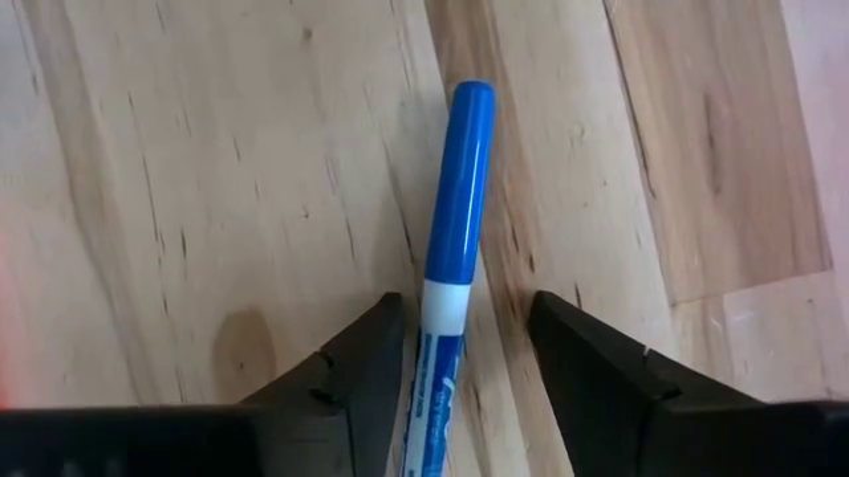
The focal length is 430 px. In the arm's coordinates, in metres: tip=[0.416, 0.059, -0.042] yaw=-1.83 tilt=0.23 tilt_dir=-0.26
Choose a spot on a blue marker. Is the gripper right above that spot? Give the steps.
Blue marker: at (453, 199)
Going straight down, the gripper lands at: (474, 308)
Error right in the picture ≈ -0.006 m
Error up in the picture ≈ 0.028 m
Picture right, in the arm's axes = (cos(yaw), sin(yaw)) = (cos(-1.83), sin(-1.83)) = (-0.256, -0.967)
Picture up, in the arm's axes = (-sin(yaw), cos(yaw)) = (0.967, -0.256)
Move = error right × picture right + error up × picture up = -0.006 × (-0.256, -0.967) + 0.028 × (0.967, -0.256) = (0.029, -0.001) m
Target = tip + move = (0.416, 0.059) + (0.029, -0.001) = (0.445, 0.058) m
Distance to move = √(0.029² + (-0.001)²) = 0.029 m
Lined up (within 0.02 m)? 0.029 ≥ 0.02, so no
